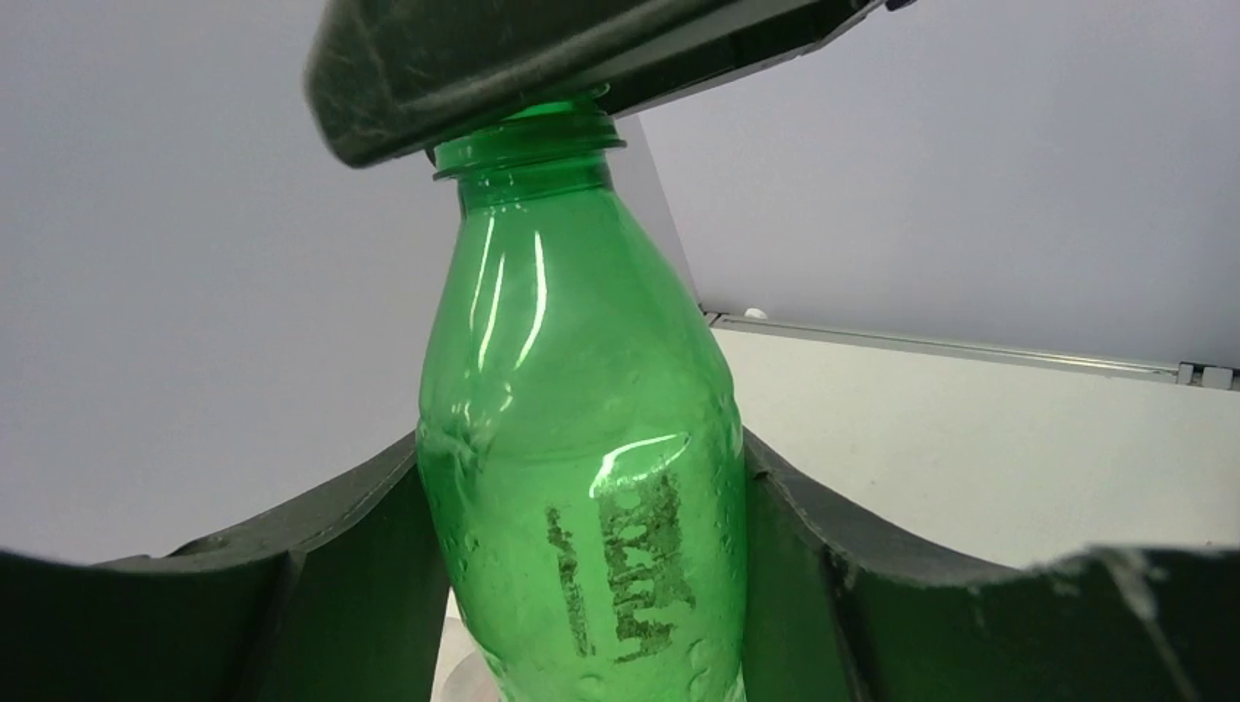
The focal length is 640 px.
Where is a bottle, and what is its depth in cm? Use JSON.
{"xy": [579, 424], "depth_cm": 8.9}
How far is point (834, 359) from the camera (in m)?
0.852
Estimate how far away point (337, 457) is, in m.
0.673
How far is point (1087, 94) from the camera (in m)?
0.601
